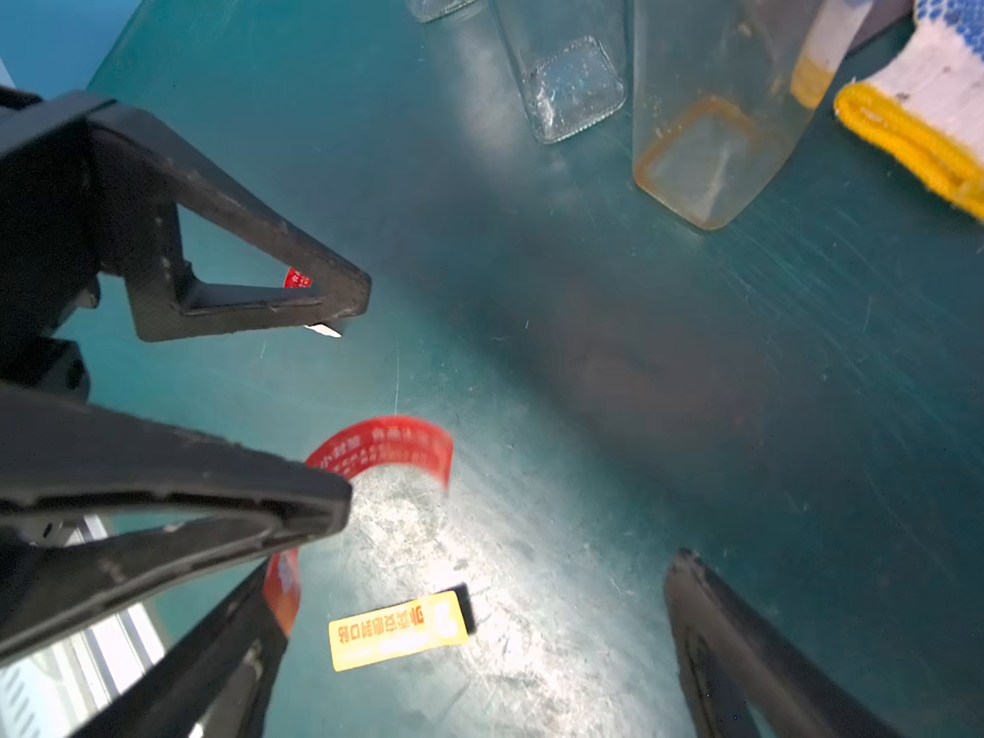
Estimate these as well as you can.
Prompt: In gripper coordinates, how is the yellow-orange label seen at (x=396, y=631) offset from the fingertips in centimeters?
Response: Left: 3.7 centimetres; down: 12.3 centimetres; forward: 6.2 centimetres.

